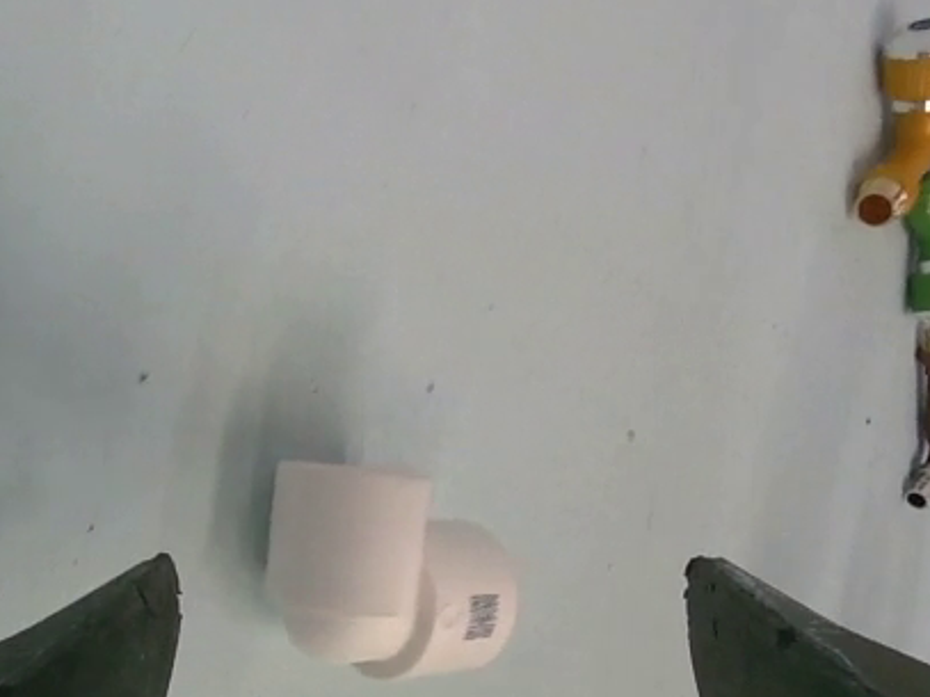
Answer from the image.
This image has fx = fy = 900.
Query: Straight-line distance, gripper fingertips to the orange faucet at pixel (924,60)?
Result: Measured from the fingertips, the orange faucet at pixel (924,60) is 423mm away.
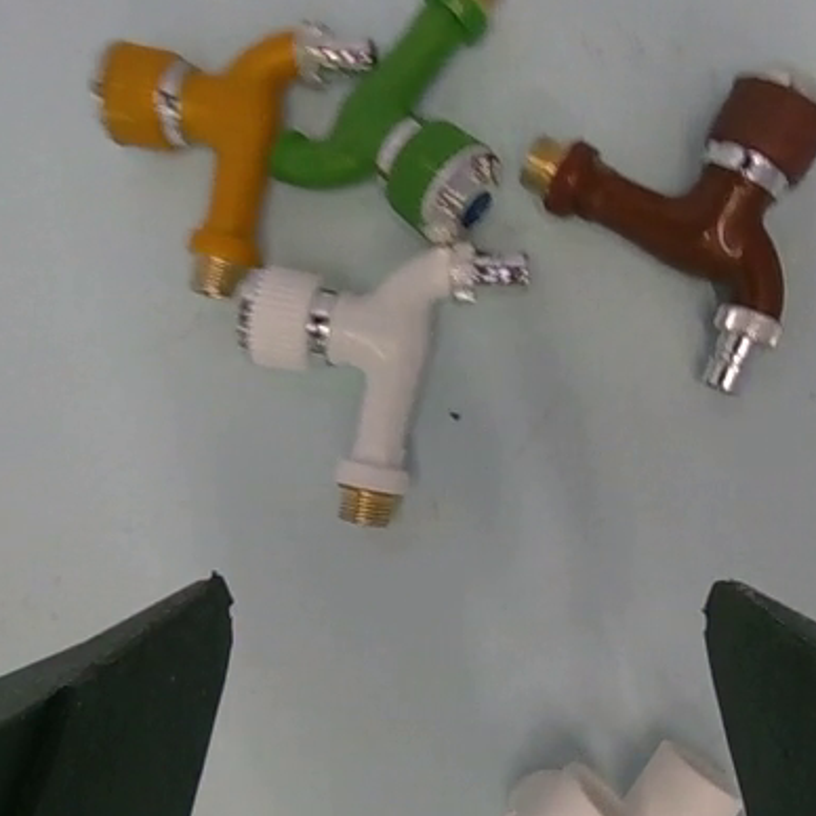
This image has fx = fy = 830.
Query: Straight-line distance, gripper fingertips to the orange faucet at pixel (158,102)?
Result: Measured from the fingertips, the orange faucet at pixel (158,102) is 263mm away.
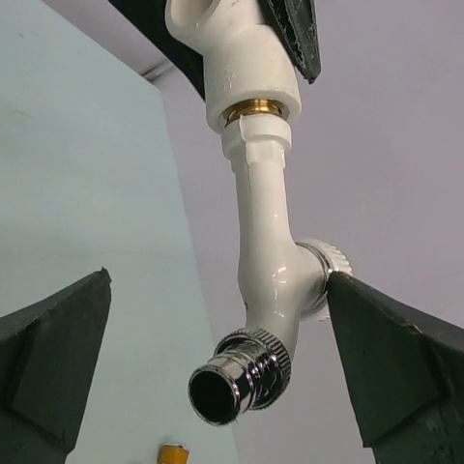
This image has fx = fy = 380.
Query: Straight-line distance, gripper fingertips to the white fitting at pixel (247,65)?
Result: Measured from the fingertips, the white fitting at pixel (247,65) is 82mm away.
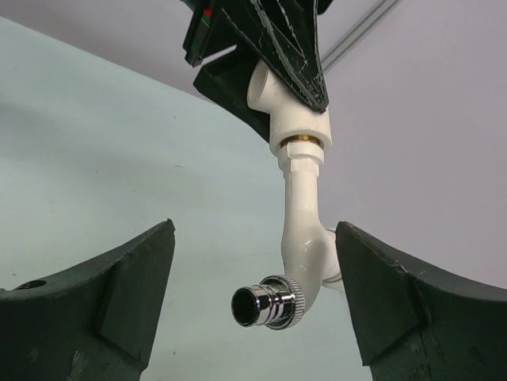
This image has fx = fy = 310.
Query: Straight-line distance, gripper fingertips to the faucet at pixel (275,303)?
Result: Measured from the fingertips, the faucet at pixel (275,303) is 37mm away.
